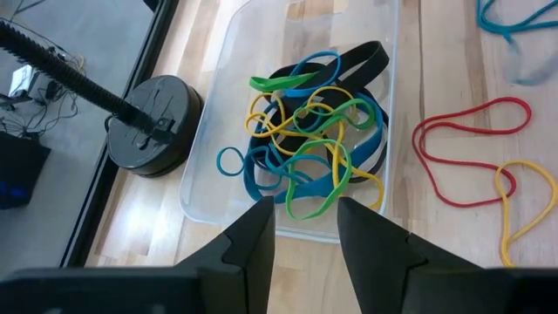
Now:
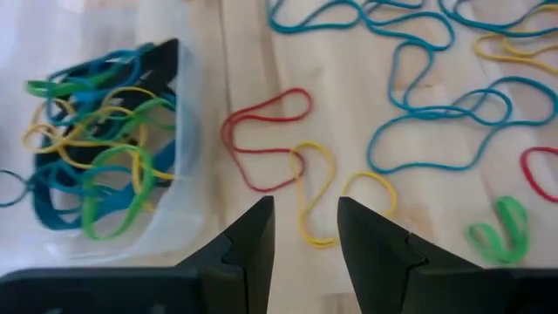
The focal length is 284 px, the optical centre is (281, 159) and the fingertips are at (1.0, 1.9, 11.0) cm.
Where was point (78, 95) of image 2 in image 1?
[287, 91]
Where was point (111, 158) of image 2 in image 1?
[310, 148]
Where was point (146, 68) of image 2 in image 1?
[345, 69]
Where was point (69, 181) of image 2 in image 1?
[276, 164]
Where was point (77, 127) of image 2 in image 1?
[287, 119]
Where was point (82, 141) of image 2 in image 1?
[290, 131]
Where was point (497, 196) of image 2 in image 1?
out of view
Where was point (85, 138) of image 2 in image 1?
[293, 128]
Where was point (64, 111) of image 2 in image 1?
[274, 104]
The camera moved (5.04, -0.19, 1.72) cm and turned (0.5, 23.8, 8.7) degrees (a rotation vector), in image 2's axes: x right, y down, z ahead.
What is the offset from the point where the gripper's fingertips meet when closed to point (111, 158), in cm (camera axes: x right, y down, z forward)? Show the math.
Match in image 1: (310, 148)
Lens distortion: small
Corrected for the turn = (310, 148) rotated by (-0.5, -23.8, -8.7) degrees = (187, 155)
Disparity in x = 187 − 111 = 76 px
Pixels from centre = 187 − 281 = -94 px
Depth = (focal length × move right − pixels from centre × move ahead) ÷ disparity = (284 × 5.04 − (-94) × 1.72) ÷ 76 = (1431.36 − (-161.68)) ÷ 76 = 1593.04 ÷ 76 = 21.0 cm
Right of the camera ≈ -12.8 cm
Down from the camera ≈ -0.1 cm
Offset = (right, down, depth) − fingertips = (-12.8, -0.1, 21.0) − (1.0, 1.9, 11.0) = (-13.8, -2.0, 10.0) cm
Between the fingers? no
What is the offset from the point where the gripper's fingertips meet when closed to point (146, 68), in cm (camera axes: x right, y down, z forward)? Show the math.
Match in image 1: (345, 69)
Lens distortion: small
Corrected for the turn = (345, 69) rotated by (-0.5, -23.8, -8.7) degrees = (211, 72)
Disparity in x = 211 − 146 = 65 px
Pixels from centre = 211 − 281 = -70 px
Depth = (focal length × move right − pixels from centre × move ahead) ÷ disparity = (284 × 5.04 − (-70) × 1.72) ÷ 65 = (1431.36 − (-120.4)) ÷ 65 = 1551.76 ÷ 65 = 23.9 cm
Right of the camera = (x − centre x) × depth ÷ focal length = (146 − 281) × 23.9 ÷ 284 = -11.4 cm
Down from the camera = (y − centre y) × depth ÷ focal length = (68 − 159) × 23.9 ÷ 284 = -7.7 cm
Offset = (right, down, depth) − fingertips = (-11.4, -7.7, 23.9) − (1.0, 1.9, 11.0) = (-12.4, -9.6, 12.9) cm
Between the fingers? no
